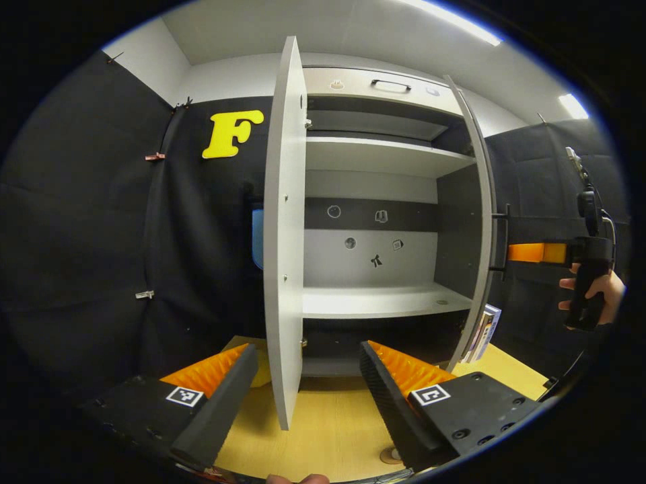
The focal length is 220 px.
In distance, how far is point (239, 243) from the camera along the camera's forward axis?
84.0 centimetres

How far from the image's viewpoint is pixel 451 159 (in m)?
0.501

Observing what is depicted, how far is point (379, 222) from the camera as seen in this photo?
73.2cm

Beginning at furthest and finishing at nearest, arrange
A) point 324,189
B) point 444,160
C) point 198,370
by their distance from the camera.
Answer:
point 324,189 > point 444,160 > point 198,370

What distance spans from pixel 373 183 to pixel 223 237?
634 millimetres

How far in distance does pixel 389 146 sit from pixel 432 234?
1.389 ft

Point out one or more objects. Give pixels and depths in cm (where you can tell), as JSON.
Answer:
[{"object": "cabinet", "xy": [375, 302], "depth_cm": 54.5}, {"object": "light wooden table", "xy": [335, 430]}, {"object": "round coaster", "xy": [390, 455]}]

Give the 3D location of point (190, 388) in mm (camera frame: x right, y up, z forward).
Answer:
(-68, -88, 71)

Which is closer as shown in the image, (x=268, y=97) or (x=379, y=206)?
(x=379, y=206)

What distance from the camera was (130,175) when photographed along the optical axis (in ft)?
1.766

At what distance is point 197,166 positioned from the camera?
2.560 feet

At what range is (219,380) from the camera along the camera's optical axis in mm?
88

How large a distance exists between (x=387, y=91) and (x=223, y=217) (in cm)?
79.2

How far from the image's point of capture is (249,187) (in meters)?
0.852

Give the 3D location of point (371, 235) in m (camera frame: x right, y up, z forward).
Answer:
(0.170, 0.025, 0.736)

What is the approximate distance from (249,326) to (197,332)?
0.249m

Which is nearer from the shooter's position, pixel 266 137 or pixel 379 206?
pixel 379 206

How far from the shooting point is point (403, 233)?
0.735 metres
